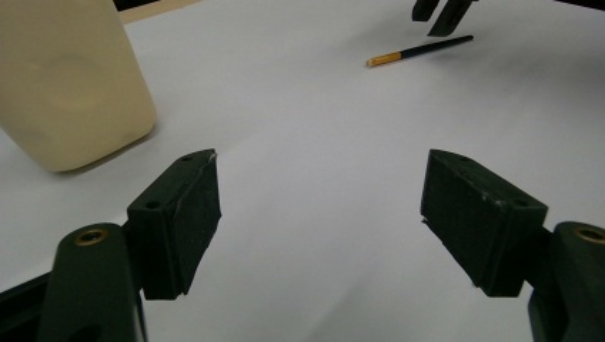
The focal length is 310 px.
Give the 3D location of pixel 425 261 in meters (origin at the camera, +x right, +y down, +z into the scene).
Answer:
(0.068, 0.050, 0.168)

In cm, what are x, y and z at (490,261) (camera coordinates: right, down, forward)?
(4.6, 2.2, 7.4)

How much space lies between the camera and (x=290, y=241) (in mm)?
175

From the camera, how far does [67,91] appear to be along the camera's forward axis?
17.5 cm

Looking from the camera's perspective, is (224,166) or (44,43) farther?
(224,166)

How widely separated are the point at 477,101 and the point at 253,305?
251 millimetres

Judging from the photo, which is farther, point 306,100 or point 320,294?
point 306,100

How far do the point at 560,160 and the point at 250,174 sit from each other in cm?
22.4

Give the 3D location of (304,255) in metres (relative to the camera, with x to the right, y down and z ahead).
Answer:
(0.002, 0.047, 0.169)

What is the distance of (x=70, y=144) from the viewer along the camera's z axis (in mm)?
192

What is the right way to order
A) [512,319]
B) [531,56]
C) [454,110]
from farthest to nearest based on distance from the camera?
[531,56] → [454,110] → [512,319]

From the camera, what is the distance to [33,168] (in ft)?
0.690

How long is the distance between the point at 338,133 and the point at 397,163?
5.0cm

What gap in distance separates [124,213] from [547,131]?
31.4 cm

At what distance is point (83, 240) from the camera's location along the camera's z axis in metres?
0.070

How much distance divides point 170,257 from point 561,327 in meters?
0.083

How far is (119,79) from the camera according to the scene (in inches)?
7.57

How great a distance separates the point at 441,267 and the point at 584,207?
11.2cm

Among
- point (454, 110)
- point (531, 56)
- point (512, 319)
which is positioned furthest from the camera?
point (531, 56)

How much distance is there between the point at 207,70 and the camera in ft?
0.980

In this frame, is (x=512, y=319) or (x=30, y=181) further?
(x=30, y=181)

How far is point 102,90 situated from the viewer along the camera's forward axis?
18.8cm

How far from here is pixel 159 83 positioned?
0.283m
